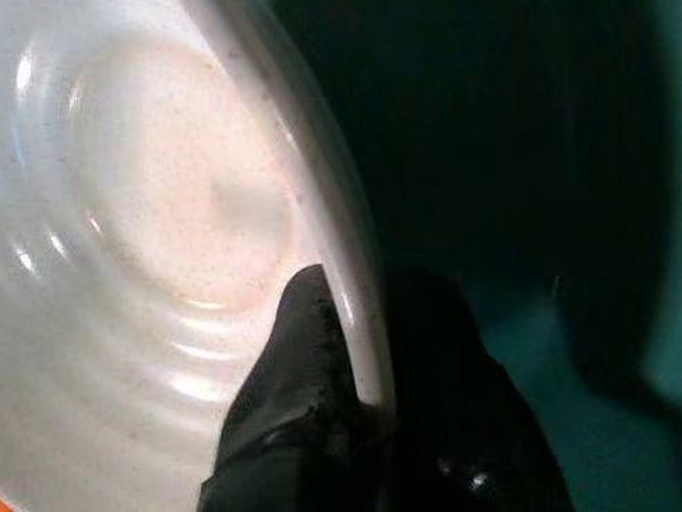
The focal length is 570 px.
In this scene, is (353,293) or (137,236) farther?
(137,236)

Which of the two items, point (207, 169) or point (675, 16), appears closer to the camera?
point (675, 16)

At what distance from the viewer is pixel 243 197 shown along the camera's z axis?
0.399 feet

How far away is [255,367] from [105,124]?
92mm

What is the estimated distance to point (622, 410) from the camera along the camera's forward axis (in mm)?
94

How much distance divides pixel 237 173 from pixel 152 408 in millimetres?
78

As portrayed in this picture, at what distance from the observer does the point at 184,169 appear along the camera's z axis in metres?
0.13

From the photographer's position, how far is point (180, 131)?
124 mm

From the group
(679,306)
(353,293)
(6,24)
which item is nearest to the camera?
(353,293)

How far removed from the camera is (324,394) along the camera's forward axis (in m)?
0.06

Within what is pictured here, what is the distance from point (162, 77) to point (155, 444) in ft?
0.32

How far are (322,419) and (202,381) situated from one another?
0.10m

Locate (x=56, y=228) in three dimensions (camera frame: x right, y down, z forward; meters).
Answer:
(-0.080, -0.008, 0.155)

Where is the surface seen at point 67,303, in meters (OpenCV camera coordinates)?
(-0.079, 0.014, 0.161)

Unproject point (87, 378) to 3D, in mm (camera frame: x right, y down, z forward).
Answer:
(-74, 36, 162)

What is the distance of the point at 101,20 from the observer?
0.11 meters

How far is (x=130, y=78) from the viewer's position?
123mm

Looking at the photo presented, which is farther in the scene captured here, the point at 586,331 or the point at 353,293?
the point at 586,331

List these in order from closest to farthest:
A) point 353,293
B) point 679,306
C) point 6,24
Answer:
point 353,293 < point 679,306 < point 6,24

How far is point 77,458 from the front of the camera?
156 millimetres

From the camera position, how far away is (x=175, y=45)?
11.2 cm
